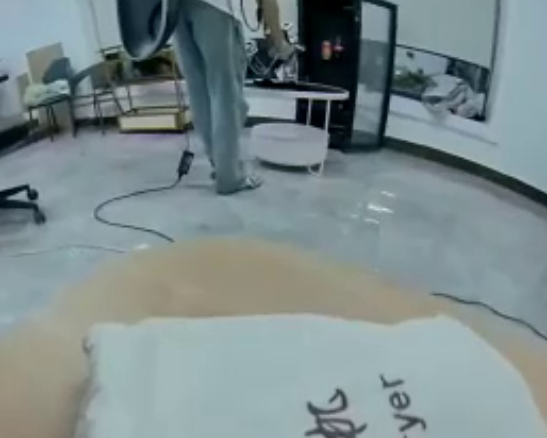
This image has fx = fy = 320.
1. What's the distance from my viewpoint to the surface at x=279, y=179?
1.87 m
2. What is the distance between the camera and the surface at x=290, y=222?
1.43 m
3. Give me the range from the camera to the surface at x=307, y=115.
2.33 m
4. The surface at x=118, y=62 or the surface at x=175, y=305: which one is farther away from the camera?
The surface at x=118, y=62
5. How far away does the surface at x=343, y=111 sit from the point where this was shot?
2.41 m
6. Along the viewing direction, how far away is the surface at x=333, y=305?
0.30 m
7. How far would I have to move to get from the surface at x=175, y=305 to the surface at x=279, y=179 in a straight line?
1.63 m
